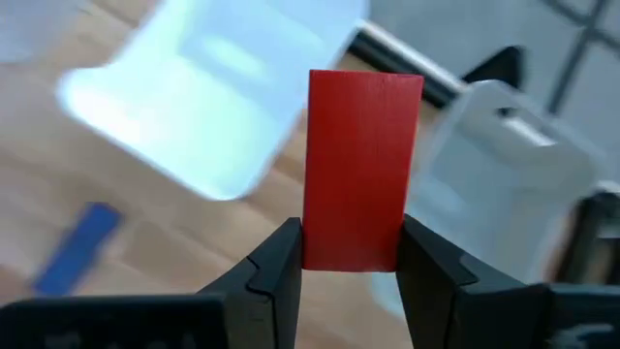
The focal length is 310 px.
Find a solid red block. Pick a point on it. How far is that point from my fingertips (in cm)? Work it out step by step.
Where the fingertips would meet: pixel (346, 228), depth ~ 10.9 cm
Solid red block: pixel (362, 103), depth ~ 8.5 cm
Ahead = object depth - fingertip depth = 8.5 - 10.9 = -2.4 cm
Right of the fingertips ~ 0.2 cm
Down from the fingertips ~ -3.8 cm
Total distance = sqrt(ahead**2 + right**2 + down**2) = sqrt((-2.4)**2 + 0.2**2 + (-3.8)**2) = 4.5 cm
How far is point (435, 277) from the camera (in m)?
0.068
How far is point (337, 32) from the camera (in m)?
0.316
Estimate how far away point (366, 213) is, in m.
0.091
